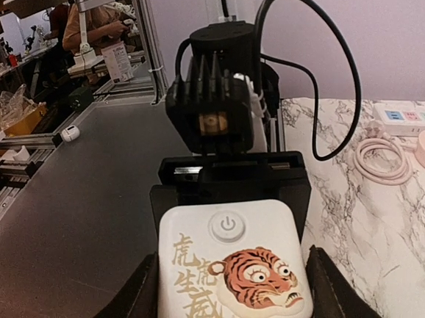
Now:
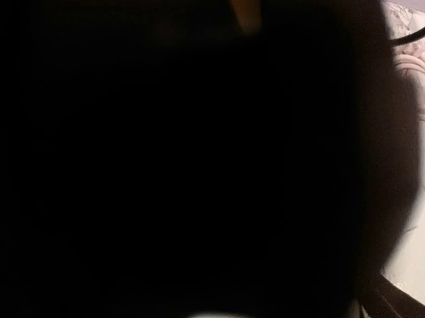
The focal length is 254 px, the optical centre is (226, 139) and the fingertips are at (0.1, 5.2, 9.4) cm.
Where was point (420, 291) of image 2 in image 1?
[416, 316]
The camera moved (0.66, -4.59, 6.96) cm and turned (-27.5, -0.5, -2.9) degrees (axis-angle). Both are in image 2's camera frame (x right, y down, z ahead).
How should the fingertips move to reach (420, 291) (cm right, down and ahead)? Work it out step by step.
Same point in image 1: (416, 316)
Lens distortion: too large to triangulate
Depth by eye: about 16.4 cm
Right of the camera: about 18.8 cm
Down from the camera: about 14.7 cm
From the fingertips = (right, down, depth) - fingertips = (18.8, 14.7, 16.4) - (0.1, 5.2, 9.4) = (18.7, 9.5, 7.0) cm
Would closing now pinch that exact spot? no
